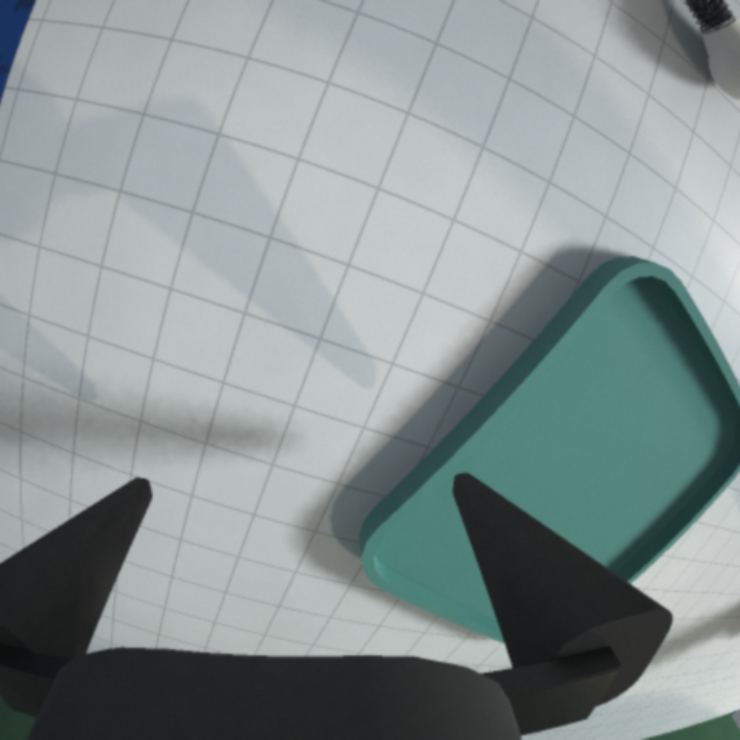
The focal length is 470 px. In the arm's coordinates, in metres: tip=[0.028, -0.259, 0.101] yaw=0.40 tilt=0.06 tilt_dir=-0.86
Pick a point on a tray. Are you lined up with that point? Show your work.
Tray: pixel (577, 444)
Spot straight below the gripper: (301, 444)
Offset right in the picture ≈ 0.107 m
Offset up in the picture ≈ -0.005 m
Picture right, in the arm's axes = (cos(yaw), sin(yaw)) = (cos(0.40), sin(0.40)) = (0.921, 0.389)
Picture up, in the arm's axes = (-sin(yaw), cos(yaw)) = (-0.389, 0.921)
Move = offset right × picture right + offset up × picture up = 0.107 × (0.921, 0.389) + (-0.005) × (-0.389, 0.921) = (0.100, 0.037) m
New position = tip + move = (0.028, -0.259) + (0.100, 0.037) = (0.128, -0.222) m
Distance to move = √(0.100² + 0.037²) = 0.107 m
Lined up (within 0.02 m)? 0.107 ≥ 0.02, so no
